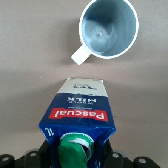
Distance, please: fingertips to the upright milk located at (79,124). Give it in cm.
5.5 centimetres.
